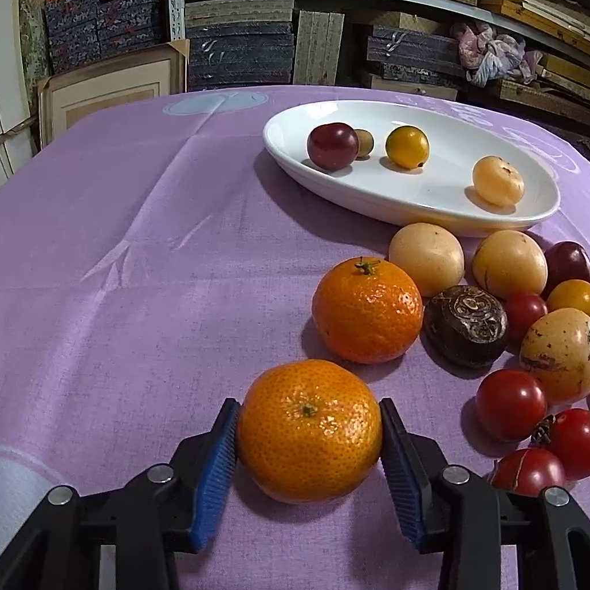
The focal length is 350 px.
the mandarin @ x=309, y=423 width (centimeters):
4
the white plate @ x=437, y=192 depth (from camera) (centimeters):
25
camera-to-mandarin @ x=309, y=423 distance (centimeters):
9
